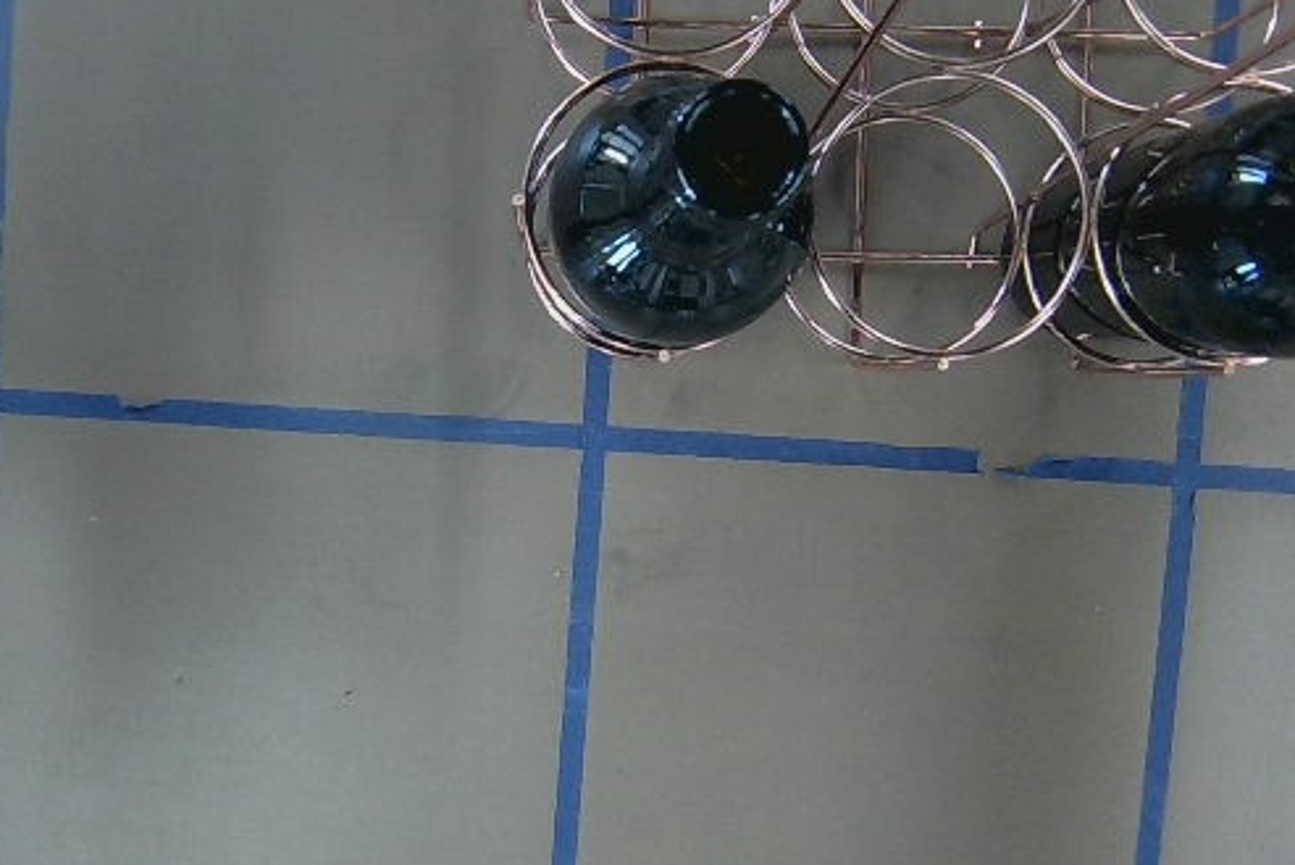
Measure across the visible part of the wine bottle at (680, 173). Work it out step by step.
Real size ≈ 7.1 cm
Edge pixels: (680, 74), (680, 348)
Size in the image = 348 - 74 = 274 px
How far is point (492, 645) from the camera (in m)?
0.491
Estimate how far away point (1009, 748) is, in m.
0.493
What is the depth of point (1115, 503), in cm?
48.6
